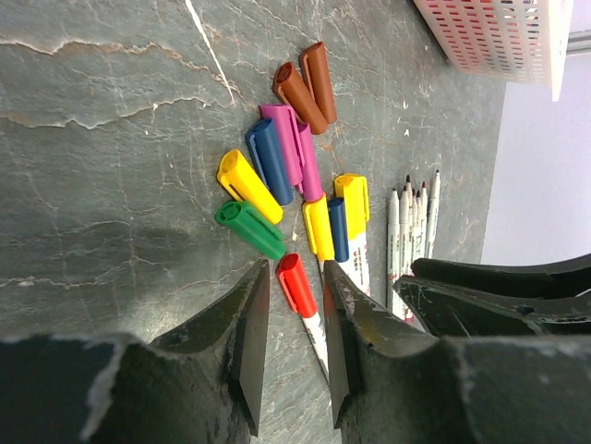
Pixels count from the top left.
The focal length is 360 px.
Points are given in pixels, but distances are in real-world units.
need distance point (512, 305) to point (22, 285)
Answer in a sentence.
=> The distance from point (512, 305) to point (22, 285) is 22.5 cm.
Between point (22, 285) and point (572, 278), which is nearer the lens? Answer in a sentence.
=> Of point (572, 278) and point (22, 285), the camera is closer to point (22, 285).
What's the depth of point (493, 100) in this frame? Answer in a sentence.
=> The picture puts point (493, 100) at a depth of 64.2 cm.
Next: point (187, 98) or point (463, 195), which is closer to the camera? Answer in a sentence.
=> Of point (187, 98) and point (463, 195), the shallower in depth is point (187, 98).
